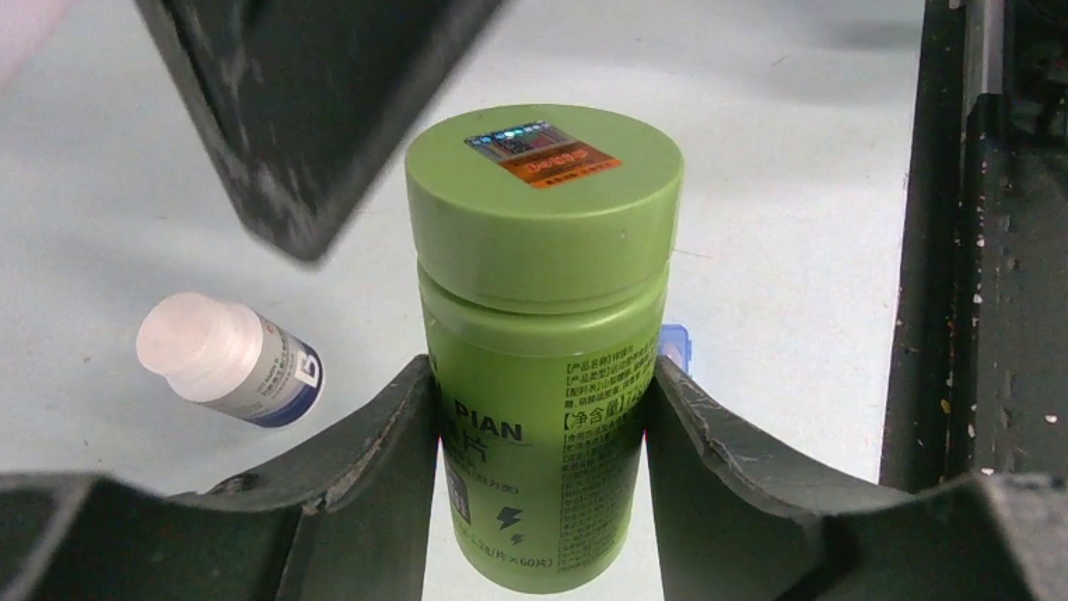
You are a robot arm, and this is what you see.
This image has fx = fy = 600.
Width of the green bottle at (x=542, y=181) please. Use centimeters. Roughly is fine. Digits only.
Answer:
4
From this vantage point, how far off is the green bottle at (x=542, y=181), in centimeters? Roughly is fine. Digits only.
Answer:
10
